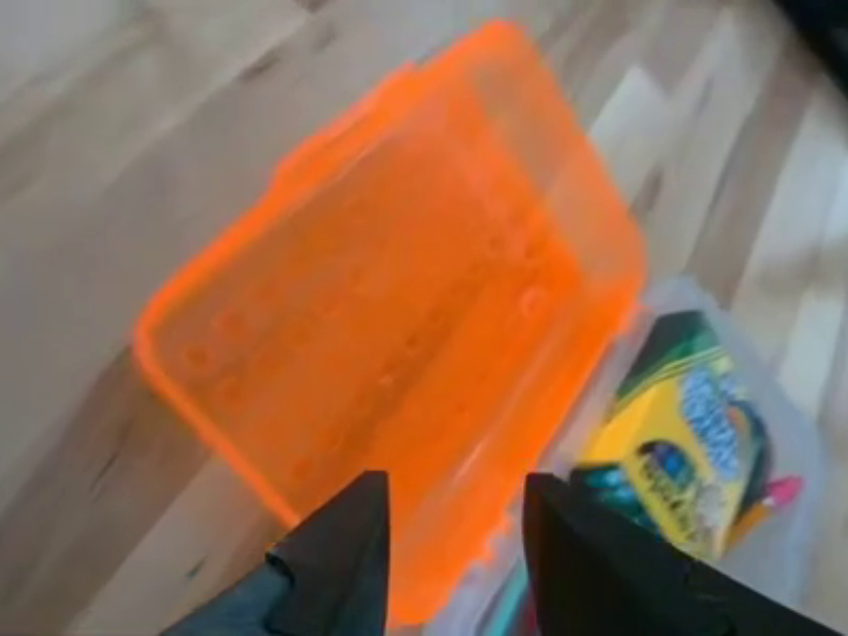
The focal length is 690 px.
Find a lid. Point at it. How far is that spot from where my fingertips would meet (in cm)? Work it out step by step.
Where the fingertips would meet: at (469, 508), depth ≈ 11.0 cm
Lid: at (401, 361), depth ≈ 27.3 cm
Ahead = object depth - fingertip depth = 27.3 - 11.0 = 16.3 cm
Right of the fingertips ≈ -1.2 cm
Down from the fingertips ≈ -3.0 cm
Total distance = √(ahead² + right² + down²) = √(16.3² + (-1.2)² + (-3.0)²) = 16.6 cm
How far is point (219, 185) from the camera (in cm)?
25.1
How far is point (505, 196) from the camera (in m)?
0.325
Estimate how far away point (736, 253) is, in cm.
41.3
